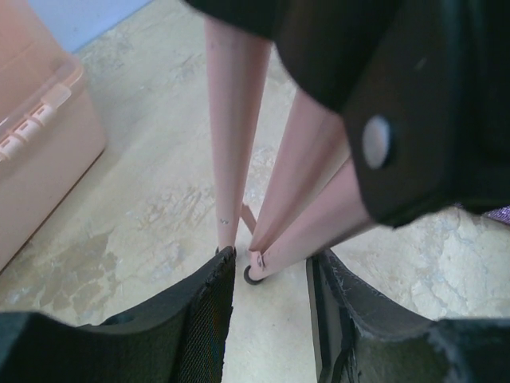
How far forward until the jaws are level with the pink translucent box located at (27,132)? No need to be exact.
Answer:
Still 15 centimeters.
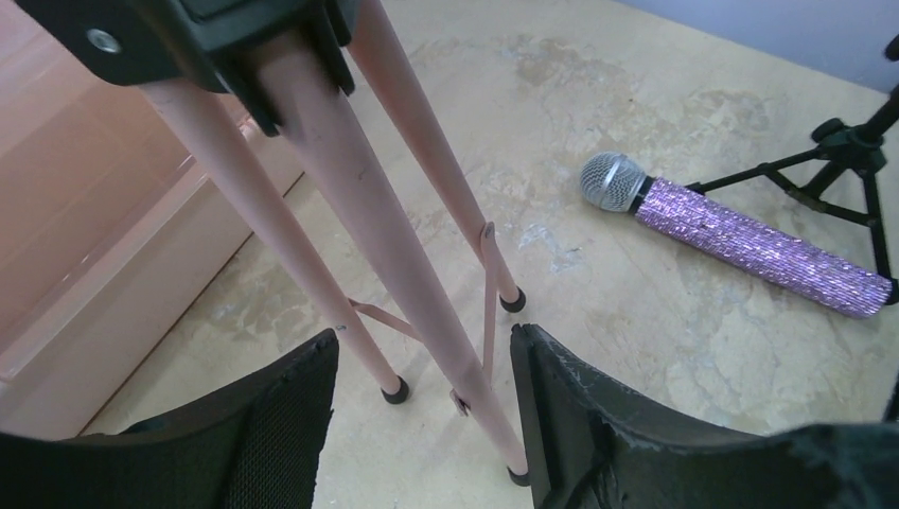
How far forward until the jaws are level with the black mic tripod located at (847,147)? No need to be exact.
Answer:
Still 20 centimeters.
